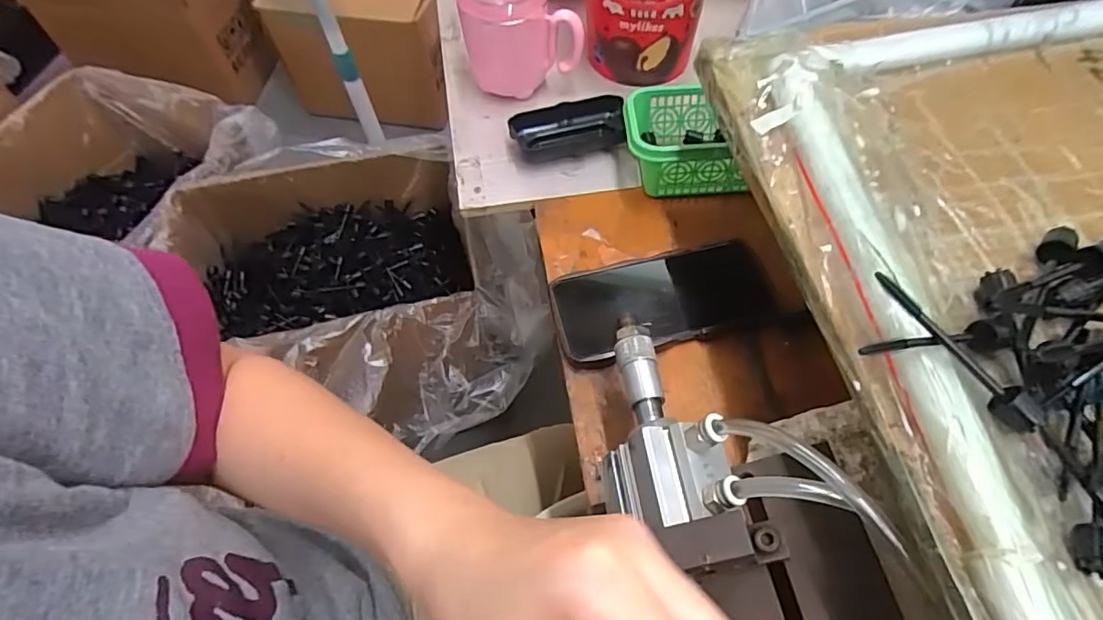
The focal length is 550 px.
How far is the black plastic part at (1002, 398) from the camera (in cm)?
22.8
